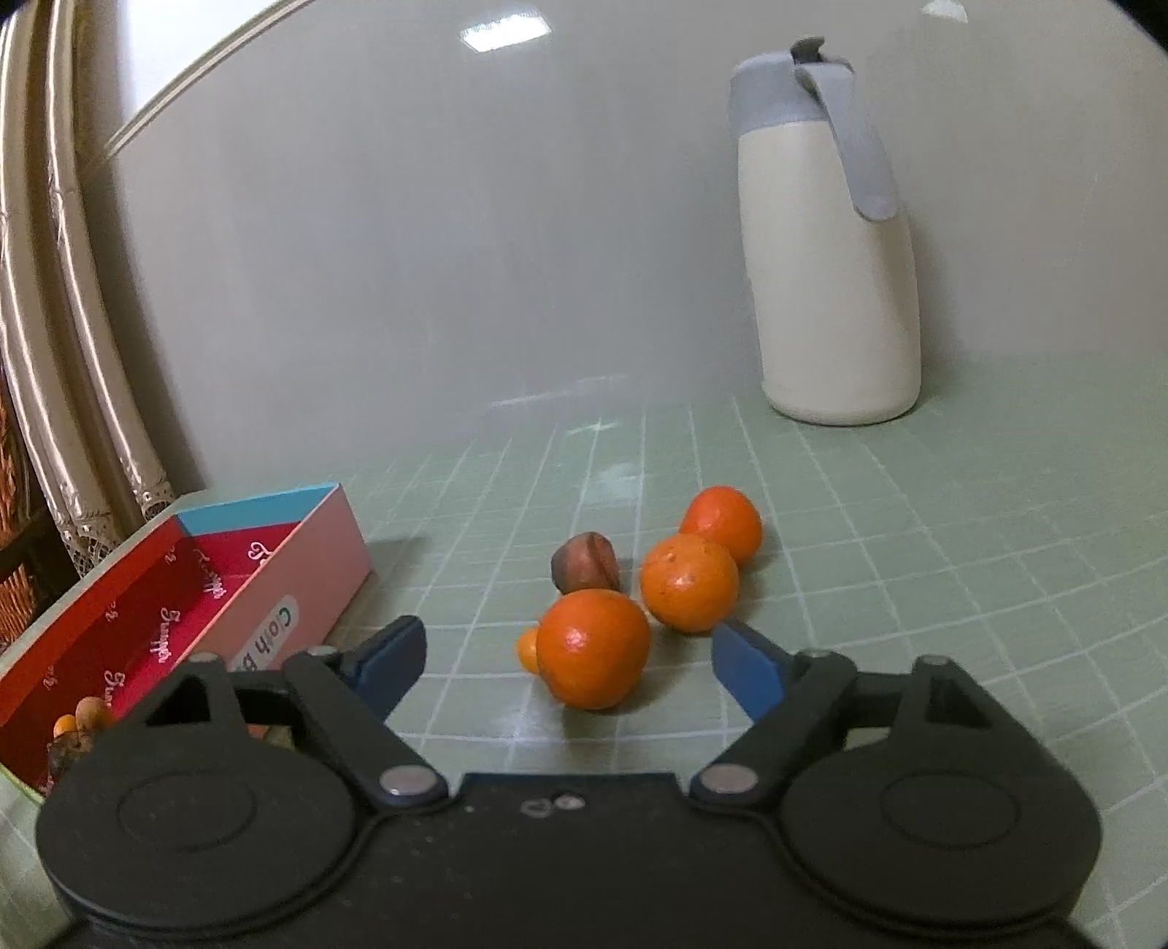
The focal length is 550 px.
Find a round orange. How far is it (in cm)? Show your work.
Position in the image: (687, 574)
Edges: (642, 563), (735, 602)
Apparent span = √((735 − 642)² + (602 − 563)²) = 101 px
Actual span ≈ 3.9 cm
Depth = focal length × actual span ÷ apparent span = 550 × 3.9 ÷ 101 = 21.2 cm
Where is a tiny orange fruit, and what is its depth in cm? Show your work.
Position in the image: (720, 515)
Edges: (691, 501), (761, 539)
Apparent span = √((761 − 691)² + (539 − 501)²) = 80 px
Actual span ≈ 3.5 cm
Depth = focal length × actual span ÷ apparent span = 550 × 3.5 ÷ 80 = 24.1 cm
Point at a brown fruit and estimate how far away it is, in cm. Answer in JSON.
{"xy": [585, 561], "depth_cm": 22.9}
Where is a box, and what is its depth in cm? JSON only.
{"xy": [168, 601], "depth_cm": 30.2}
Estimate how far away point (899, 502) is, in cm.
24.9
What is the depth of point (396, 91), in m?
0.39
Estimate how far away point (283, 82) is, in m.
0.40
